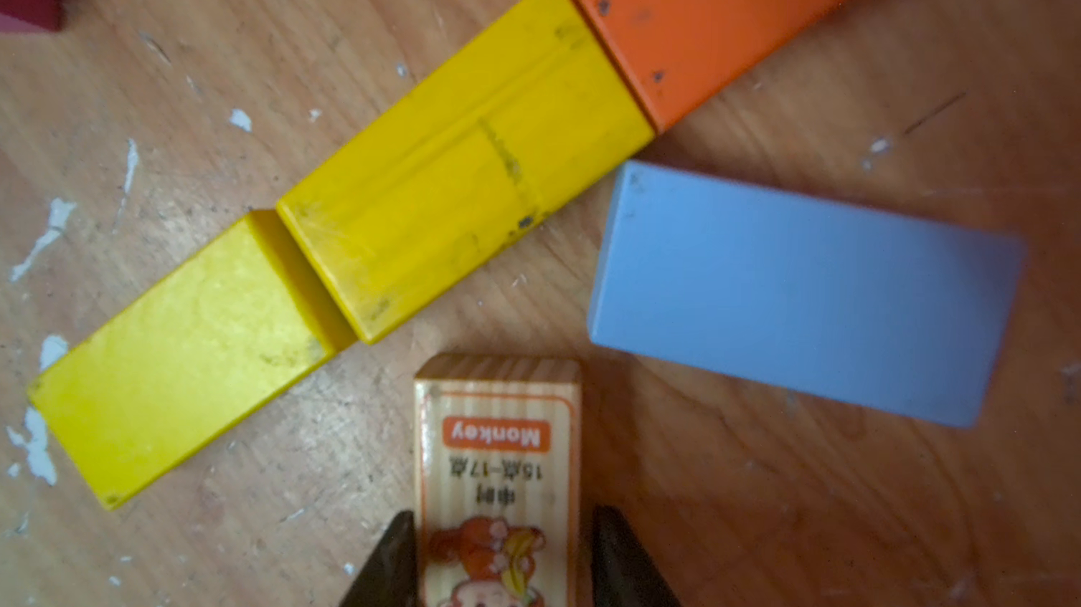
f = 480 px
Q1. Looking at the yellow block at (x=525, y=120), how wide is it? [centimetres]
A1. about 2.9 centimetres

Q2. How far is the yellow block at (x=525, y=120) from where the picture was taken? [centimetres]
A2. about 7.9 centimetres

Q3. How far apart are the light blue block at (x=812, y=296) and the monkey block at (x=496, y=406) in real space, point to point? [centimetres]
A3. about 5.3 centimetres

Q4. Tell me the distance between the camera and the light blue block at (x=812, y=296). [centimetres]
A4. about 7.6 centimetres

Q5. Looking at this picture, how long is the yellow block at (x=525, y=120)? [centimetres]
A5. about 5.9 centimetres

